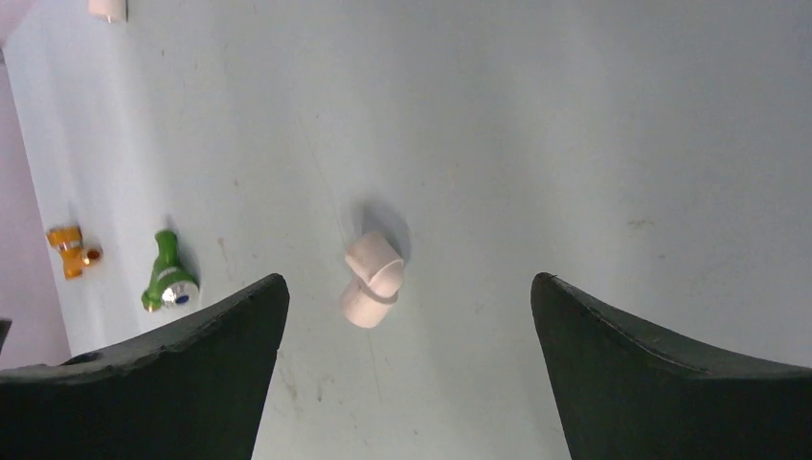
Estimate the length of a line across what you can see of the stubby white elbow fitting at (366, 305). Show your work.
Real size ≈ 3.6 cm
Edge pixels: (342, 295), (386, 313)
Size in pixels = √((386 − 342)² + (313 − 295)²) = 48 px
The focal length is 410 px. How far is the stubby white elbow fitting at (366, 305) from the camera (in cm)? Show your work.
Depth = focal length × real size ÷ size in pixels = 410 × 3.6 ÷ 48 = 30.8 cm
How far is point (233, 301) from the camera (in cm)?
11.3
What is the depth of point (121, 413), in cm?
6.6
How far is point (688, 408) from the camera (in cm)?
6.3
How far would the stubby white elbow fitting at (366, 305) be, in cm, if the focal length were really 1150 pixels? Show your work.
Depth = focal length × real size ÷ size in pixels = 1150 × 3.6 ÷ 48 = 86.2 cm
